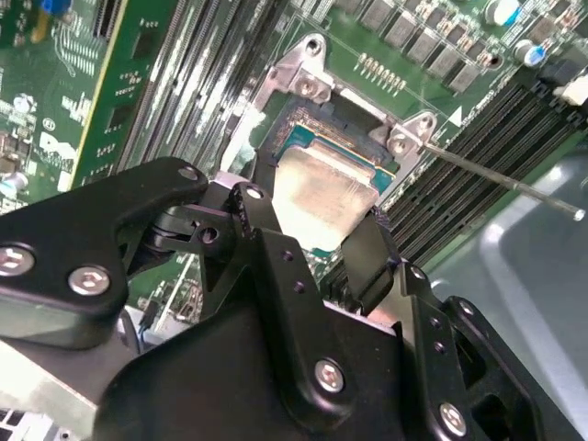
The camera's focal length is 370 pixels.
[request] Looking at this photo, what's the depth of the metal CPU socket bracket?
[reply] 14.0 cm
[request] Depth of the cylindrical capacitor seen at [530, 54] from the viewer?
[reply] 12.9 cm
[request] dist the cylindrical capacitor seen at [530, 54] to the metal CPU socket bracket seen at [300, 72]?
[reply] 8.3 cm
